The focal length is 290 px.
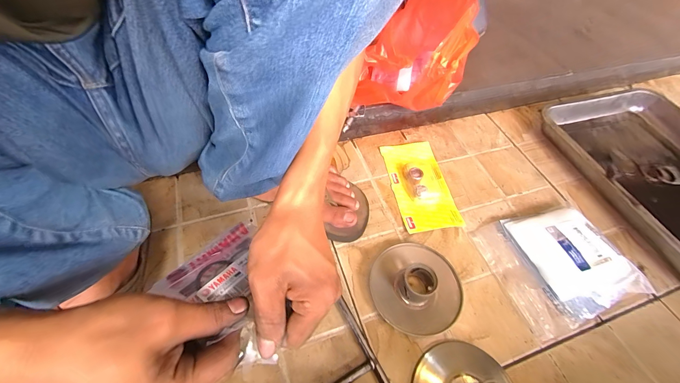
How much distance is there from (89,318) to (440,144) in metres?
0.534

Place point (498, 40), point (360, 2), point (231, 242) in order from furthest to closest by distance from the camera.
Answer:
point (498, 40)
point (231, 242)
point (360, 2)

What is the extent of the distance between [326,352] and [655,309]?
448mm

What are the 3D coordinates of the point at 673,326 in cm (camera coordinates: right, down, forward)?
(44.0, 17.8, 38.7)

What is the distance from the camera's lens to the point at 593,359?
35.5 centimetres

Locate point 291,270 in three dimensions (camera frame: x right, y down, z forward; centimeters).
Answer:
(-3.6, 5.9, 22.1)

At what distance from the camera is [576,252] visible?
39.8 centimetres

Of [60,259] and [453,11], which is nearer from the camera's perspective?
[60,259]

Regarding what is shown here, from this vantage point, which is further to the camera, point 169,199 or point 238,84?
point 169,199

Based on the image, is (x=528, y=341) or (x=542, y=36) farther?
(x=542, y=36)

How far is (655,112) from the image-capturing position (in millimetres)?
612

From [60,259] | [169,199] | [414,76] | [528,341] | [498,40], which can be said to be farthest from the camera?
[498,40]

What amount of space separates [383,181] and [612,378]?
0.373 meters

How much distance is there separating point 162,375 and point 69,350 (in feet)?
0.167

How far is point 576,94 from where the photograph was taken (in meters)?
0.711

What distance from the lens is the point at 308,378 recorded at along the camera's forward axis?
322mm

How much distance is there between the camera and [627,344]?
1.204 ft

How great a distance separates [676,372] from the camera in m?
0.348

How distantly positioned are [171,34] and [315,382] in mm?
342

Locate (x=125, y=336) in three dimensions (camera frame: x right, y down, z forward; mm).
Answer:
(-125, 84, 171)

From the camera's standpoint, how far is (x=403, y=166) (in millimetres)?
508

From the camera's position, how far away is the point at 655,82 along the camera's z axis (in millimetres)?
739

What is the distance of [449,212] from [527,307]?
156mm
